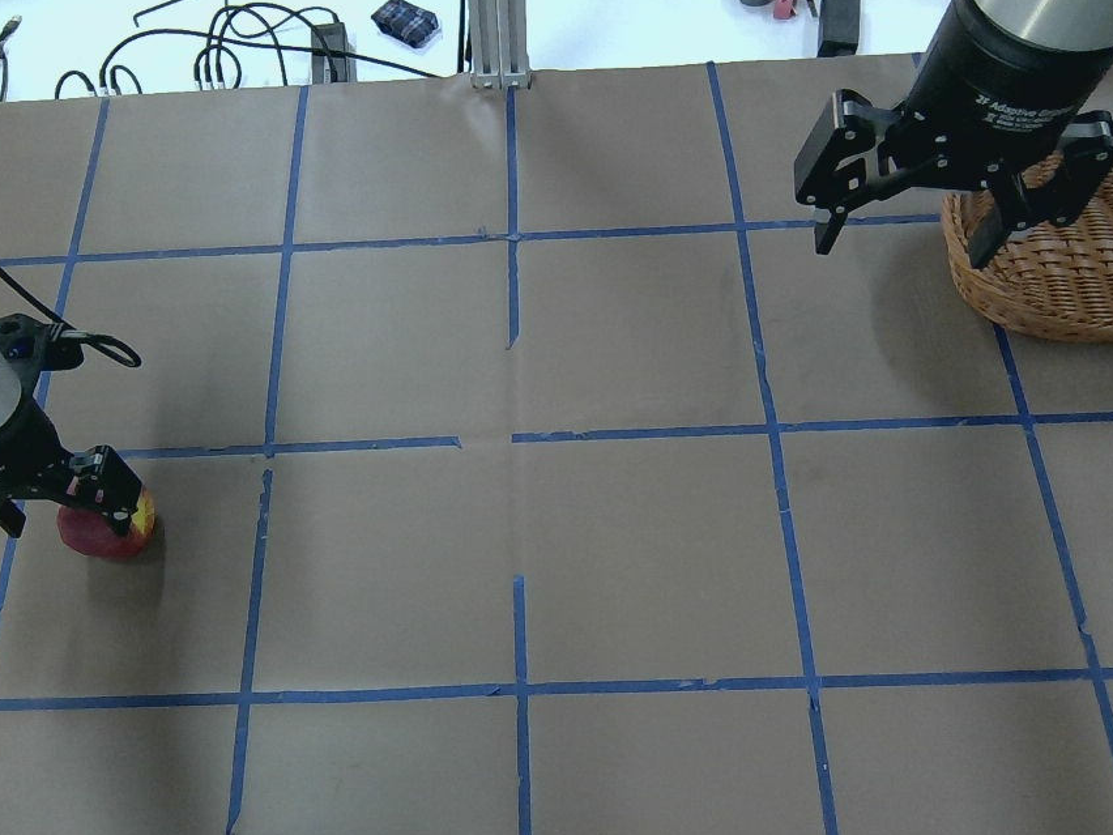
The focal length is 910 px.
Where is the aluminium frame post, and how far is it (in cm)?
(499, 35), 99.9 cm
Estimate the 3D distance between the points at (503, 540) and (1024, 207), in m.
0.50
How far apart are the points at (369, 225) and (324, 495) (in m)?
0.32
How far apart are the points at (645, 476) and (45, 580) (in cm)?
57.2
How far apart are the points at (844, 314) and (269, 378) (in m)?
0.58
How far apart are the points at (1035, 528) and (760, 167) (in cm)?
46.2
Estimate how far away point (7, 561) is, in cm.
86.2
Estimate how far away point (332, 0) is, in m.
1.26
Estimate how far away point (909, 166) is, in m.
0.47
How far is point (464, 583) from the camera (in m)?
0.83
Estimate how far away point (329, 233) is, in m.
1.00
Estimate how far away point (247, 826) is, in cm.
74.8
